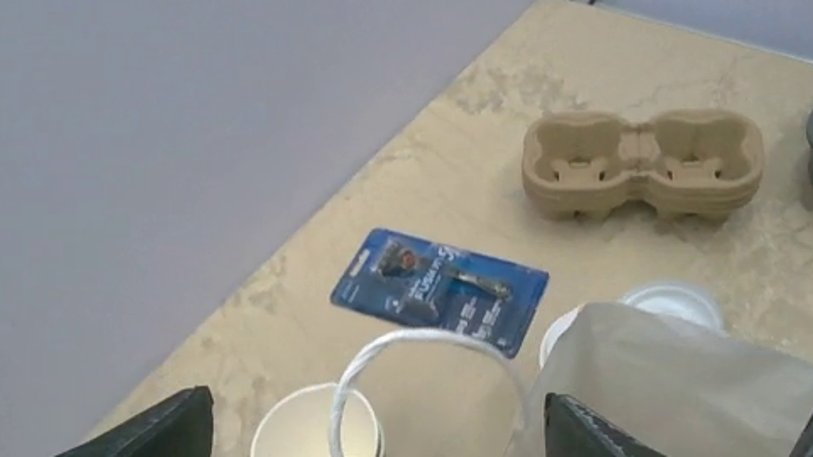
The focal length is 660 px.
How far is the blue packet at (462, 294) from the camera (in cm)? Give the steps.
True size ≈ 19.5 cm
Edges: (352, 261), (532, 316)
Size in the image = √((532 - 352)² + (316 - 261)²) = 188 px
Distance from the camera = focal length × true size / size in the image = 660 × 19.5 / 188 = 68.5 cm
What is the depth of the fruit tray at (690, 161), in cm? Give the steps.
True size ≈ 21.3 cm
Edges: (522, 165), (763, 165)
Size in the image = 763 - 522 = 241 px
Distance from the camera = focal length × true size / size in the image = 660 × 21.3 / 241 = 58.3 cm
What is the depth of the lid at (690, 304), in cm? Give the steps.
True size ≈ 7.0 cm
Edges: (637, 288), (720, 313)
Size in the image = √((720 - 637)² + (313 - 288)²) = 87 px
Distance from the camera = focal length × true size / size in the image = 660 × 7.0 / 87 = 53.1 cm
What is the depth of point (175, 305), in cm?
64.6
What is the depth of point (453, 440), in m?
0.561
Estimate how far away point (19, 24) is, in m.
0.433
